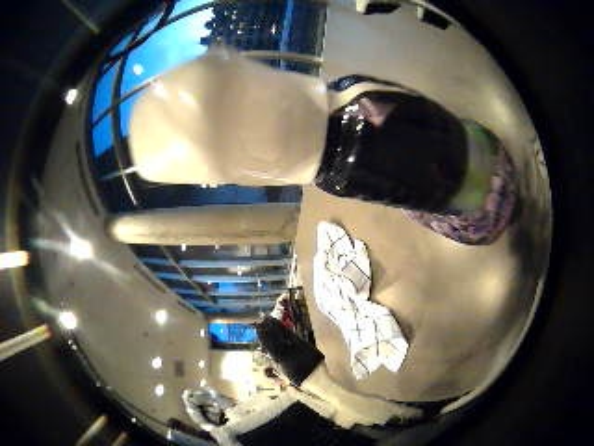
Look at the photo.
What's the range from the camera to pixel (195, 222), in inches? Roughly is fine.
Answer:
I'd say 65 in.
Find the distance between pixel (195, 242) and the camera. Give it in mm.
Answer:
Looks like 1736 mm.
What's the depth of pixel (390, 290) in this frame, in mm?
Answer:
It's 221 mm away.
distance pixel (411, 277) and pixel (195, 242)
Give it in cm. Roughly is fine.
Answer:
It's about 225 cm.
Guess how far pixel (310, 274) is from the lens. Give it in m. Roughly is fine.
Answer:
I'd estimate 0.75 m.
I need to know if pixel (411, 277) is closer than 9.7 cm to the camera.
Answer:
No.
